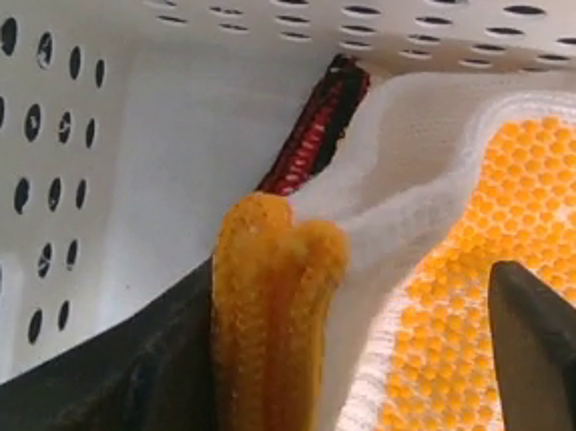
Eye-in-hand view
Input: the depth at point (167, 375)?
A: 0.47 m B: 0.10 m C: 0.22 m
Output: B
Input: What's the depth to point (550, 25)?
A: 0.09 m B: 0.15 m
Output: B
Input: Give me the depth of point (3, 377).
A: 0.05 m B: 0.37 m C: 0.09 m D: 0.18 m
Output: D
